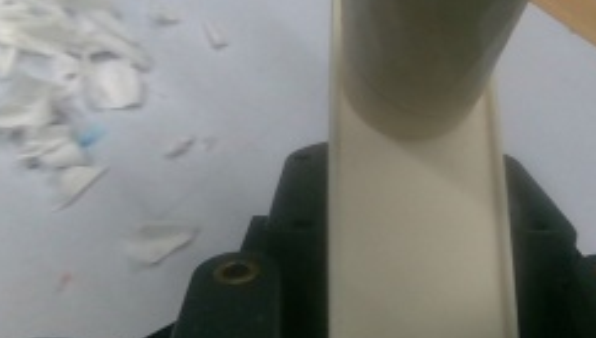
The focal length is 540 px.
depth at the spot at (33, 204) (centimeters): 20.6
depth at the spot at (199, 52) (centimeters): 26.2
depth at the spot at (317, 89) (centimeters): 26.3
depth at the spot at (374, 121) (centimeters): 9.0
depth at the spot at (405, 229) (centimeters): 8.0
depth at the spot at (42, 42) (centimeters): 24.7
